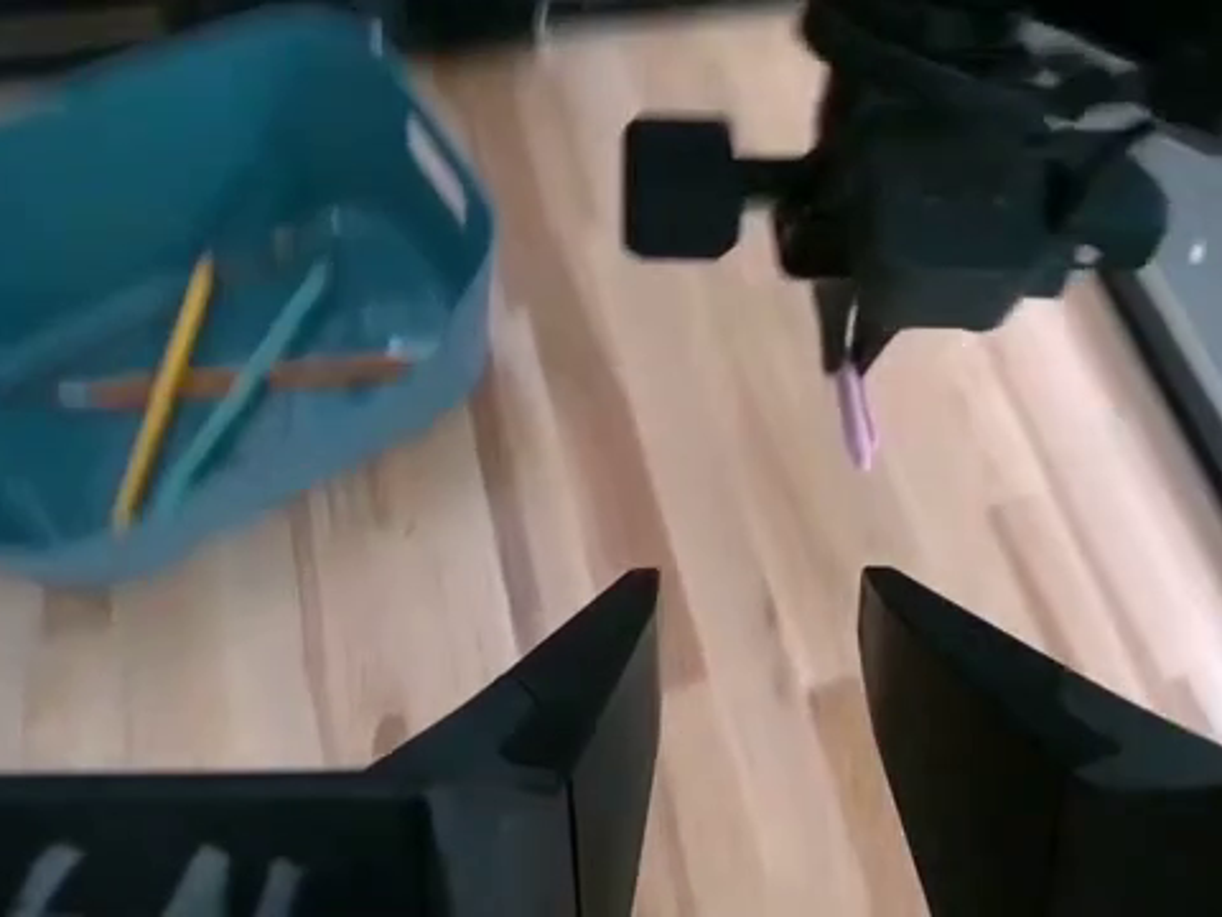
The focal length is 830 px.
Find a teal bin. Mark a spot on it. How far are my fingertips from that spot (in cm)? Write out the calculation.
Where the fingertips would meet: at (771, 601), depth: about 10.9 cm
Teal bin: at (250, 149), depth: about 41.6 cm
Forward = object depth - fingertip depth = 41.6 - 10.9 = 30.7 cm
Right of the fingertips: about -23.4 cm
Down from the fingertips: about -17.6 cm
Total distance = sqrt(forward^2 + right^2 + down^2) = sqrt(30.7^2 + (-23.4)^2 + (-17.6)^2) = 42.4 cm
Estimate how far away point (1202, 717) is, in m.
0.446
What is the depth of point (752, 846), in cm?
38.8
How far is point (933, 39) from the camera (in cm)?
24.1
